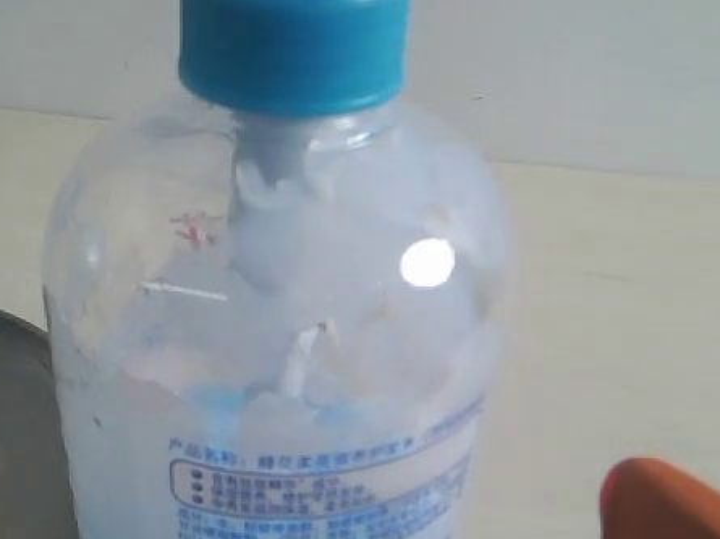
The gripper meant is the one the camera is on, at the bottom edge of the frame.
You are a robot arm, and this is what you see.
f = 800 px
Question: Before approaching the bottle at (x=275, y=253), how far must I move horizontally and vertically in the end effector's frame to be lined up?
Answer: left 0.2 centimetres, then up 3.9 centimetres

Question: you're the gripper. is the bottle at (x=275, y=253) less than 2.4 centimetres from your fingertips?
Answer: no

